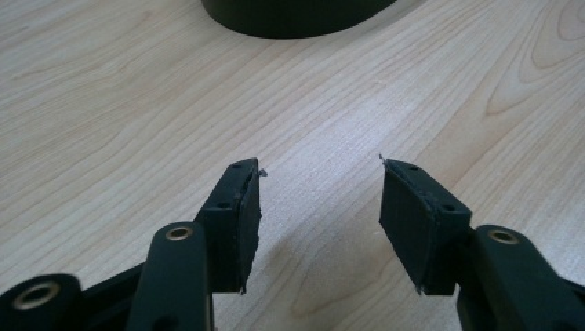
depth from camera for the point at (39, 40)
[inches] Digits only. 8.4
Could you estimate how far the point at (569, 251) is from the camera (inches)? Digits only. 4.3
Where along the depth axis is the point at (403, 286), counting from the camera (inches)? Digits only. 4.3
